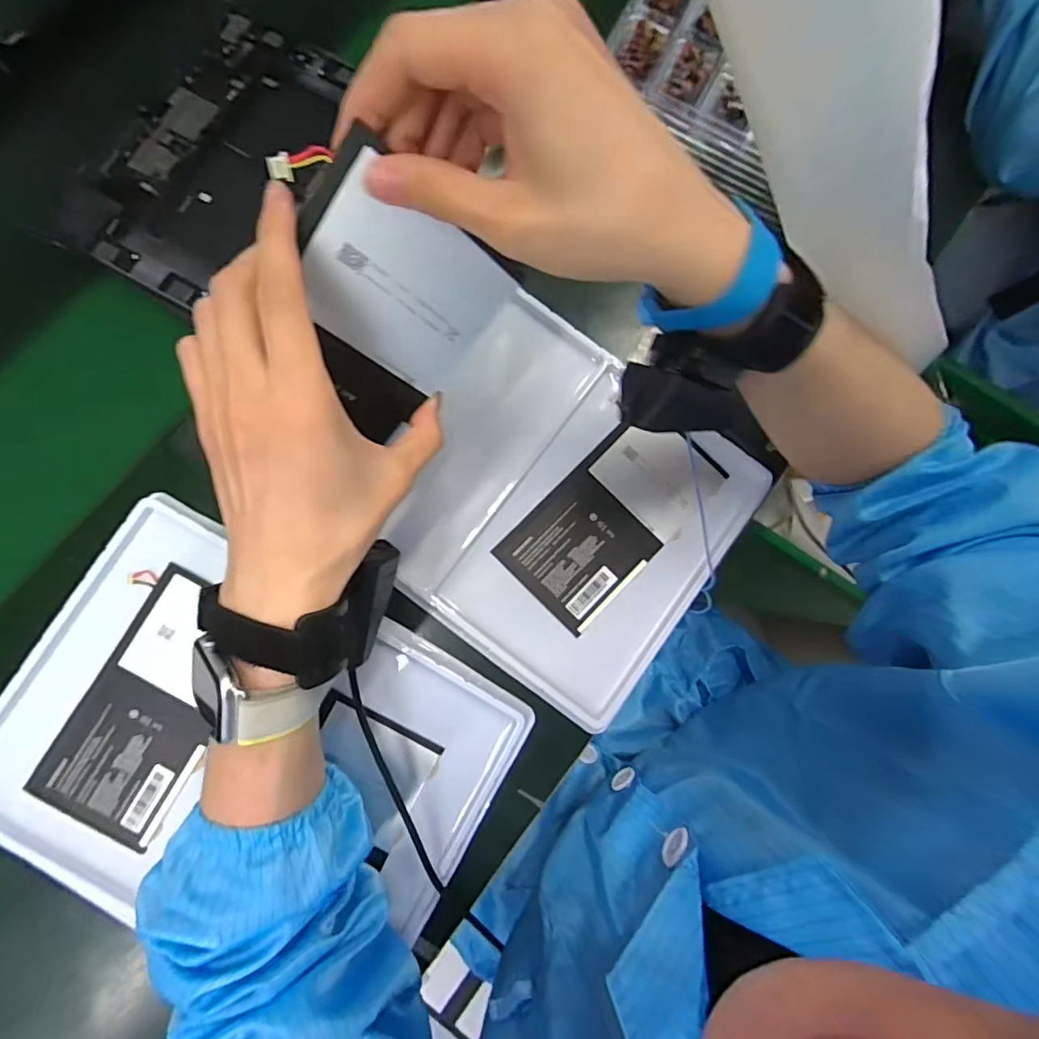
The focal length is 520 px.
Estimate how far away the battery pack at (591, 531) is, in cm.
40.1
